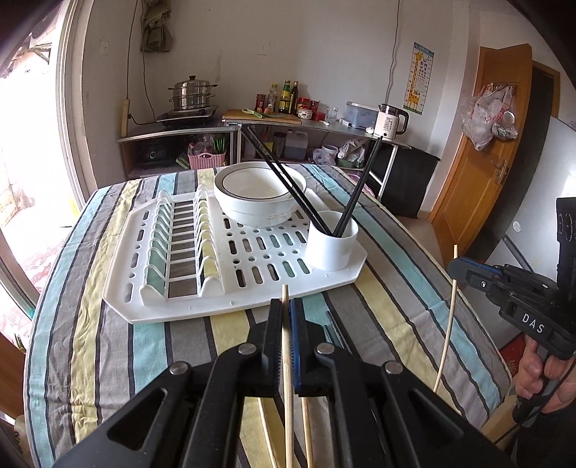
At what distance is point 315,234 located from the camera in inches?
11.33

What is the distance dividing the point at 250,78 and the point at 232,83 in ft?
0.43

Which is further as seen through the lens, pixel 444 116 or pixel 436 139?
pixel 436 139

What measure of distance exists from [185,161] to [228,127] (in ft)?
1.13

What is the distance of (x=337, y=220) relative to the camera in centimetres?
32.2

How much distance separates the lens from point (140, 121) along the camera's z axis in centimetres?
108.1

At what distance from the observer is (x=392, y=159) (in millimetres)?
1278

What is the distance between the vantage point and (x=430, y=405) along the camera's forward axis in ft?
0.15

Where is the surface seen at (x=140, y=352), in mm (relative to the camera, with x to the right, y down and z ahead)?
(-163, 119, 192)

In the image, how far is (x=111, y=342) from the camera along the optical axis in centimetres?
18.9

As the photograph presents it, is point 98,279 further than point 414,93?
No

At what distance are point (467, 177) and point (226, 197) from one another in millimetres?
1943

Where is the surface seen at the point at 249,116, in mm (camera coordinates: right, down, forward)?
(-192, -719, 1058)

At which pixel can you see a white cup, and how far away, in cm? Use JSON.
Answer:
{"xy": [333, 248], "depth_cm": 28.3}

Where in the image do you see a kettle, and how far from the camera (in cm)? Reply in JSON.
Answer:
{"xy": [391, 121], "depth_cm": 109.2}

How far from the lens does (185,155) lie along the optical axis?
1164 mm

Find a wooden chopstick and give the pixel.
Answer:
(288, 378)

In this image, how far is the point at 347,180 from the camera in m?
0.60

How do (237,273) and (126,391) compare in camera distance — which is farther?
(237,273)

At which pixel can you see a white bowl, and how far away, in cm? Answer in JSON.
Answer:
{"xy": [259, 205], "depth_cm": 30.4}

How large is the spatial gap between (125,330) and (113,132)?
1.22 m

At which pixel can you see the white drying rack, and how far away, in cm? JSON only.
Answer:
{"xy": [234, 299], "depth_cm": 25.9}
